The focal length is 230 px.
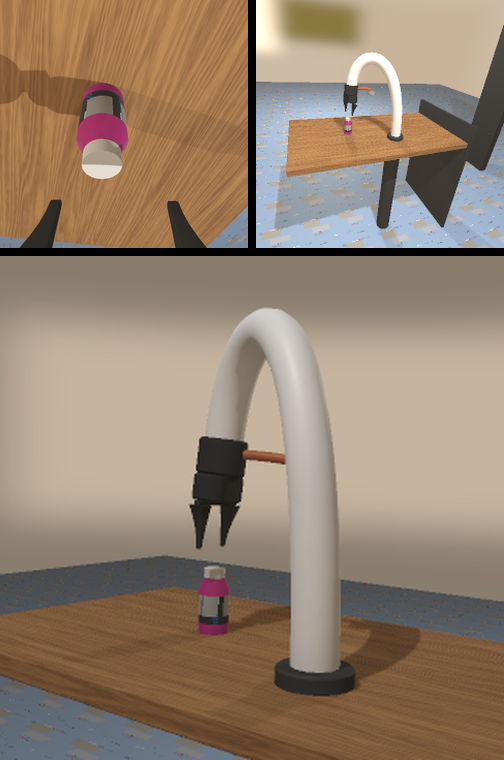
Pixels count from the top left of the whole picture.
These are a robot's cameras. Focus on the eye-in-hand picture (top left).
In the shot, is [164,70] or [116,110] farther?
[164,70]

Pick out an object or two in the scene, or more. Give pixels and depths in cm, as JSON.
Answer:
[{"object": "bottle", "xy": [102, 130], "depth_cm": 17.6}]

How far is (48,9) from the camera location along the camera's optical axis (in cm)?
18.9

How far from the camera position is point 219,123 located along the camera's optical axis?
0.897 ft

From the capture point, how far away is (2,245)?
5.777 ft

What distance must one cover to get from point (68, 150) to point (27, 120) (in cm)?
6.1

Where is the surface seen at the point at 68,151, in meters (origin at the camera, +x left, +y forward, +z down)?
(0.070, 0.284, 0.034)

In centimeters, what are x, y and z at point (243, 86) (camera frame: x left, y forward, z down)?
(-12.5, 24.6, -3.9)

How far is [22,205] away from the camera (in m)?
0.344

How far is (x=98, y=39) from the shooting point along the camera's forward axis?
0.678ft

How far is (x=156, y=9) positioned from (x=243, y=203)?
327mm

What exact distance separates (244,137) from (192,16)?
6.48 inches

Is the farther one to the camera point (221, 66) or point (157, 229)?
point (157, 229)

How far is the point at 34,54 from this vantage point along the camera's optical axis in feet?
0.691

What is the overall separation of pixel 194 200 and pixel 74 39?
0.292 m

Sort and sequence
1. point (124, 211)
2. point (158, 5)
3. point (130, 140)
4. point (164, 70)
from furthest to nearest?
point (124, 211) > point (130, 140) > point (164, 70) > point (158, 5)

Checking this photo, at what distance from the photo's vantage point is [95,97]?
21.1 centimetres

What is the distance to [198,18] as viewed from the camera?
0.203 meters
